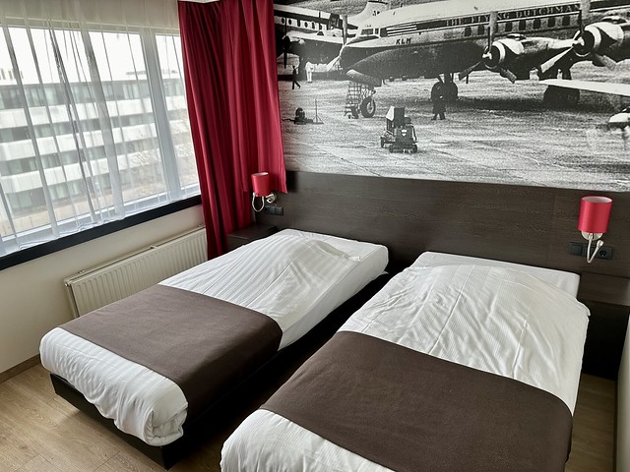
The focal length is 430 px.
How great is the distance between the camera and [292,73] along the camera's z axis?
330 centimetres

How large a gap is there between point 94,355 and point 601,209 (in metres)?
2.71

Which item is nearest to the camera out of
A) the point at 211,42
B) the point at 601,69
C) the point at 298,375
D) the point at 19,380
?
the point at 298,375

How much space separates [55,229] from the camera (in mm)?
2857

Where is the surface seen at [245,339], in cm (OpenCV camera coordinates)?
(-35, 53, 220)

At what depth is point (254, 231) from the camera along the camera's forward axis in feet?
12.1

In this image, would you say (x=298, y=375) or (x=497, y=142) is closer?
(x=298, y=375)

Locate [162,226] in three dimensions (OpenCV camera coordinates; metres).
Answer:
(-1.25, -0.08, 3.55)

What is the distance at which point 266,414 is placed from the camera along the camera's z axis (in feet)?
5.47

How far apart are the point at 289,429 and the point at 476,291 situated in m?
1.20

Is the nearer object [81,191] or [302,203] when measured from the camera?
[81,191]

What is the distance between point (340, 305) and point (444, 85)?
5.09 ft

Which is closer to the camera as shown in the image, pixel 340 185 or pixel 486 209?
pixel 486 209

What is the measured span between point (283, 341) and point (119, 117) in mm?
2037

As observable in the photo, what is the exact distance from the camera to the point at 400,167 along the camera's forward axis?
3043 millimetres

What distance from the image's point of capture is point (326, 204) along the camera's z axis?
3.42 m

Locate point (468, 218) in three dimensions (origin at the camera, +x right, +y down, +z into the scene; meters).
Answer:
(1.01, -0.11, 2.85)

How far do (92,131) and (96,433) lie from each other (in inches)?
75.9

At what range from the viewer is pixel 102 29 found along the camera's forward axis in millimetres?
2939

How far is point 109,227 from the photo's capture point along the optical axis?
3.15m

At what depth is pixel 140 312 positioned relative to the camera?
247 cm

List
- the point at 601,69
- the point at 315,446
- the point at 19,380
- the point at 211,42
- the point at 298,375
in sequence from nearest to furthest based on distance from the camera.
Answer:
the point at 315,446 → the point at 298,375 → the point at 601,69 → the point at 19,380 → the point at 211,42

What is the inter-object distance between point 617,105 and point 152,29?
10.2 feet
